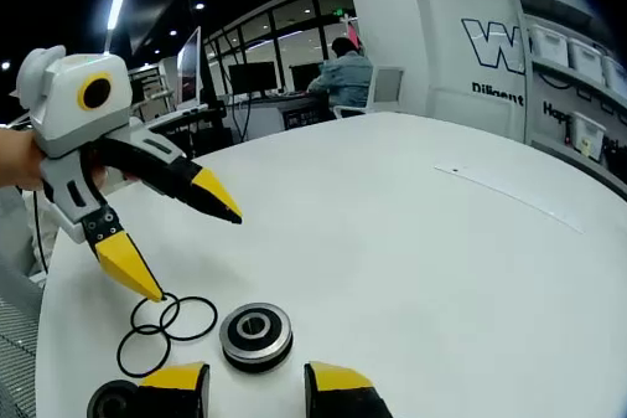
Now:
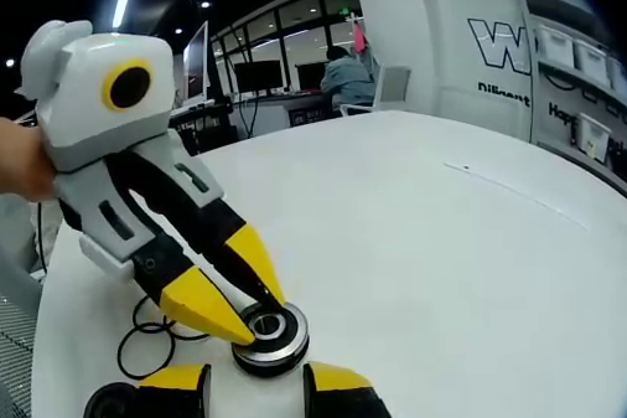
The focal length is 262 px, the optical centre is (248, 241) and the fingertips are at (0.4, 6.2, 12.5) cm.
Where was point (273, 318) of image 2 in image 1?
[258, 318]
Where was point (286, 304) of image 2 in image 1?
[271, 306]
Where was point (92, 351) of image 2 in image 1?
[92, 351]
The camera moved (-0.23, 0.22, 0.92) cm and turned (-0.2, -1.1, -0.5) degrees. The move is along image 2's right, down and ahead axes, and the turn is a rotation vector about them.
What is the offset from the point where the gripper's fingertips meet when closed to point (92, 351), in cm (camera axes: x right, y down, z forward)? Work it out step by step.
Match in image 1: (92, 351)
Lens distortion: too large to triangulate
Depth by eye ≈ 15.3 cm
Right of the camera ≈ -11.3 cm
Down from the camera ≈ 8.0 cm
Offset = (right, down, depth) - fingertips = (-11.3, 8.0, 15.3) - (0.4, 6.2, 12.5) = (-11.7, 1.8, 2.8) cm
Between the fingers? no
